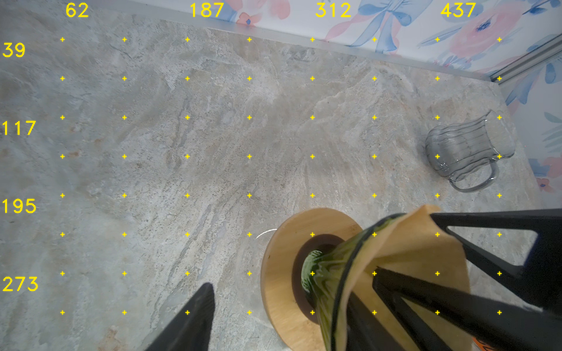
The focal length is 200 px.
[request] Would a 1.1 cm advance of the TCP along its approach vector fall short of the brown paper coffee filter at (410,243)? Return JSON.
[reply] {"estimate": true}
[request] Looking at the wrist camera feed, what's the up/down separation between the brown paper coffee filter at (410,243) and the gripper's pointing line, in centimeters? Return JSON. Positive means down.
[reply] {"down_cm": -0.7}
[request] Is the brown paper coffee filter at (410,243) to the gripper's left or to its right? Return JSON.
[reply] {"estimate": "right"}
